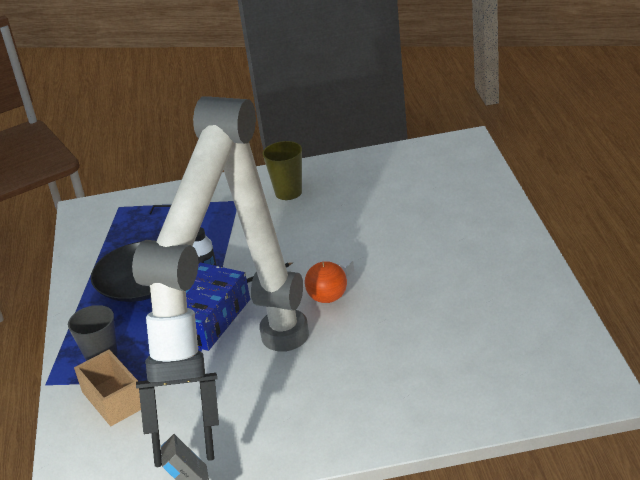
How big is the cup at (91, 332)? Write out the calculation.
Physical size ≈ 7.2 cm
Endpoints: (72, 335), (114, 329)
Apparent size = √((114 - 72)² + (335 - 329)²) = 42 px
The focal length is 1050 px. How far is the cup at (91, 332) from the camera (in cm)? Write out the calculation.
Distance = focal length · physical size / apparent size = 1050 · 7.2 / 42 = 180.0 cm
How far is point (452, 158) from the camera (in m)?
2.328
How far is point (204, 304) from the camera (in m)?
1.890
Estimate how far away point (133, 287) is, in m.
2.062
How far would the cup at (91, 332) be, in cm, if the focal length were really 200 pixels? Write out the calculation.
Distance = focal length · physical size / apparent size = 200 · 7.2 / 42 = 34.3 cm
